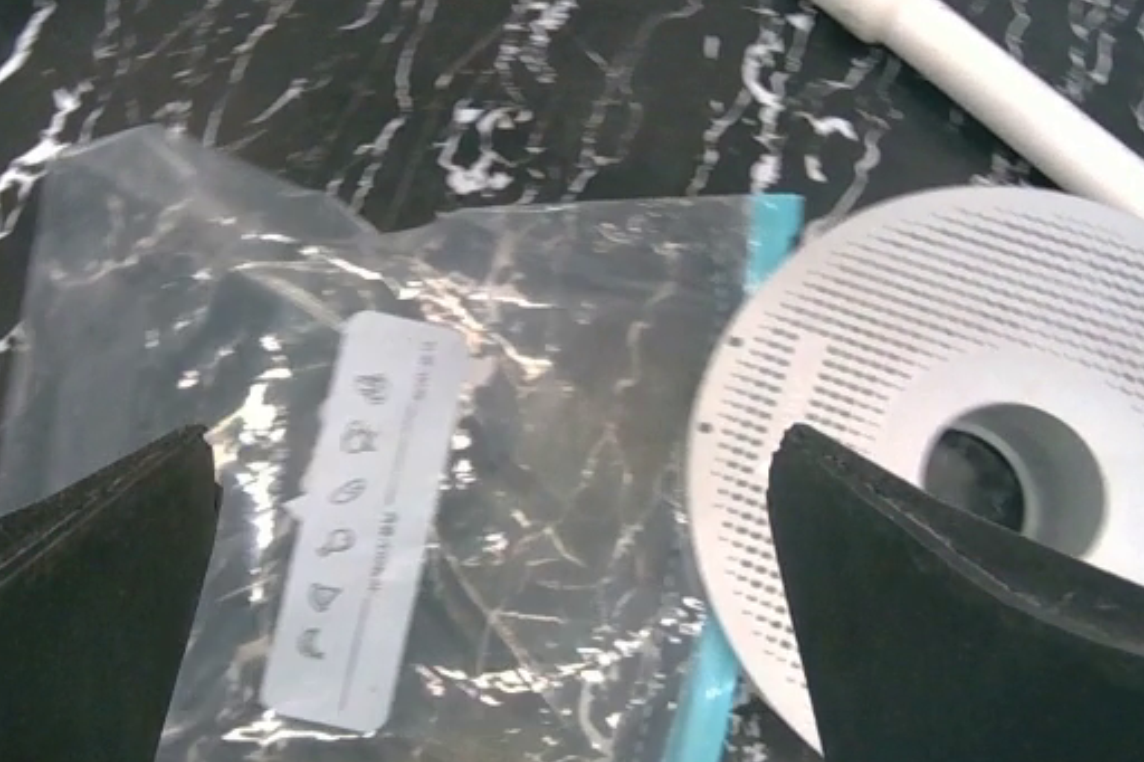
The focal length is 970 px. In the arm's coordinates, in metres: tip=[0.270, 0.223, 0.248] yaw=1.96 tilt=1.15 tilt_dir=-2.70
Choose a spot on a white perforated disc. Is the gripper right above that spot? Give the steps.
White perforated disc: pixel (997, 313)
Spot straight below the gripper: (567, 532)
Offset right in the picture ≈ 0.143 m
Offset up in the picture ≈ 0.062 m
Picture right, in the arm's axes = (cos(yaw), sin(yaw)) = (cos(1.96), sin(1.96)) = (-0.379, 0.925)
Picture up, in the arm's axes = (-sin(yaw), cos(yaw)) = (-0.925, -0.379)
Move = offset right × picture right + offset up × picture up = 0.143 × (-0.379, 0.925) + 0.062 × (-0.925, -0.379) = (-0.112, 0.109) m
Target = tip + move = (0.270, 0.223) + (-0.112, 0.109) = (0.158, 0.332) m
Length of the move = √((-0.112)² + 0.109²) = 0.156 m
Lined up (within 0.02 m)? 0.156 ≥ 0.02, so no
